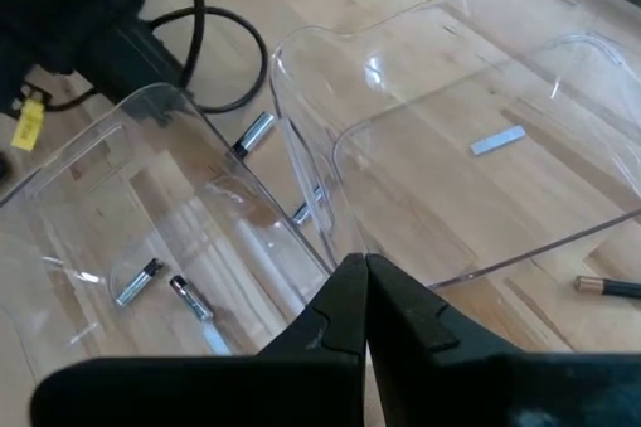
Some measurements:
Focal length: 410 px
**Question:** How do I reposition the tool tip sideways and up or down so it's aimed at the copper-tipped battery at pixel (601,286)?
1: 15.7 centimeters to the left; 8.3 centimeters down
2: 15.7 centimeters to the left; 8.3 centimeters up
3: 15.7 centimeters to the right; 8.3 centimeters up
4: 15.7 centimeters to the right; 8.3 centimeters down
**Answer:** 4

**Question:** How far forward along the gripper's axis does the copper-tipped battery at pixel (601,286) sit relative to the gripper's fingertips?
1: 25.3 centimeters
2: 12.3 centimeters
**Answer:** 2

